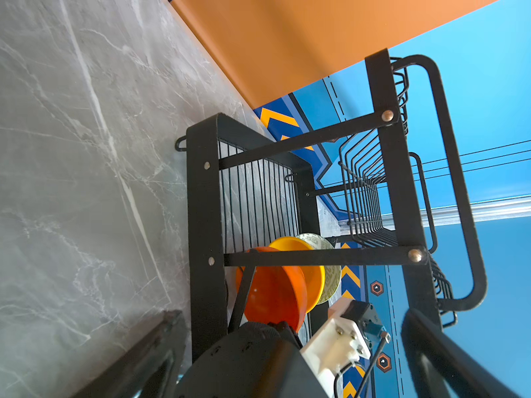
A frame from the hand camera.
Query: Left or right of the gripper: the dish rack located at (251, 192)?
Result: left
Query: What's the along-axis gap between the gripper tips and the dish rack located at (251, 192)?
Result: 29.0 cm
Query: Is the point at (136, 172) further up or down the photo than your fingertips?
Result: up
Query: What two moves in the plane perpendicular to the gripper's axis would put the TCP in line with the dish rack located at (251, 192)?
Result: 7.9 cm left and 8.5 cm down
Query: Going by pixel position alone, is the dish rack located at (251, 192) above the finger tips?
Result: yes
